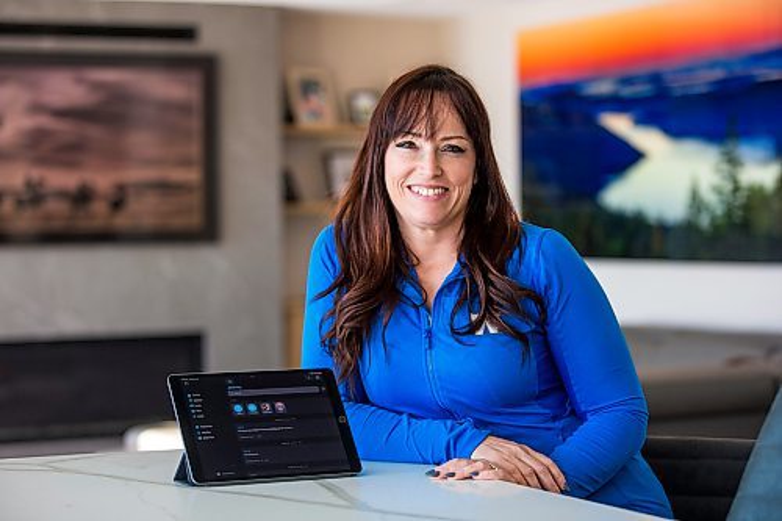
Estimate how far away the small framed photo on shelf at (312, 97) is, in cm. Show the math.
Opposite edges: (312, 67), (312, 128)
Real span ≈ 33.4 cm
Span in pixels = 128 − 67 = 61 px
Focal length ≈ 1430 px
Distance from the camera = focal length × real span ÷ span in pixels = 1430 × 33.4 ÷ 61 = 783.0 cm
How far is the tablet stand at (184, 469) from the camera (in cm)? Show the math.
Opposite edges: (181, 453), (191, 485)
Real span ≈ 5.0 cm
Span in pixels = √((191 − 181)² + (485 − 453)²) = 34 px
Distance from the camera = focal length × real span ÷ span in pixels = 1430 × 5.0 ÷ 34 = 210.3 cm
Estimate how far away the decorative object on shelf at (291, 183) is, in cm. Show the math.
Opposite edges: (288, 168), (291, 203)
Real span ≈ 19.1 cm
Span in pixels = √((291 − 288)² + (203 − 168)²) = 35 px
Distance from the camera = focal length × real span ÷ span in pixels = 1430 × 19.1 ÷ 35 = 780.4 cm
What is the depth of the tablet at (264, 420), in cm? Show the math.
Opposite edges: (173, 479), (362, 467)
Real span ≈ 28.5 cm
Span in pixels = √((362 − 173)² + (479 − 467)²) = 189 px
Distance from the camera = focal length × real span ÷ span in pixels = 1430 × 28.5 ÷ 189 = 215.6 cm
